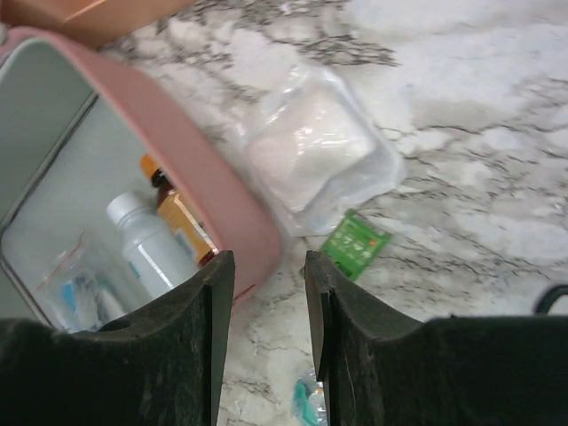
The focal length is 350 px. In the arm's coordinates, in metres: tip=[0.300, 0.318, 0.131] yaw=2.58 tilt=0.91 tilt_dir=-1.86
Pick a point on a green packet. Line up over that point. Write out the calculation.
Green packet: pixel (356, 241)
Where the gripper would land: (323, 237)
Gap right in the image: about 0.026 m
Gap up in the image: about -0.002 m
Image right, in the arm's axes = (cos(yaw), sin(yaw)) = (cos(2.58), sin(2.58)) = (-0.846, 0.533)
Image up, in the arm's axes = (-sin(yaw), cos(yaw)) = (-0.533, -0.846)
Move = gap right * image right + gap up * image up = 0.026 * (-0.846, 0.533) + (-0.002) * (-0.533, -0.846) = (-0.021, 0.016) m
Target = tip + move = (0.300, 0.318) + (-0.021, 0.016) = (0.279, 0.334) m
Distance to move = sqrt((-0.021)^2 + 0.016^2) = 0.026 m
Lined up before the move (within 0.02 m)? 0.026 >= 0.02, so no
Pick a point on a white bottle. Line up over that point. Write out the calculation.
White bottle: pixel (153, 252)
Where the gripper would land: (323, 237)
Gap right in the image: about -0.111 m
Gap up in the image: about -0.010 m
Image right, in the arm's axes = (cos(yaw), sin(yaw)) = (cos(2.58), sin(2.58)) = (-0.846, 0.533)
Image up, in the arm's axes = (-sin(yaw), cos(yaw)) = (-0.533, -0.846)
Move = gap right * image right + gap up * image up = -0.111 * (-0.846, 0.533) + (-0.010) * (-0.533, -0.846) = (0.099, -0.051) m
Target = tip + move = (0.300, 0.318) + (0.099, -0.051) = (0.399, 0.267) m
Distance to move = sqrt(0.099^2 + (-0.051)^2) = 0.111 m
Lined up before the move (within 0.02 m)? 0.111 >= 0.02, so no
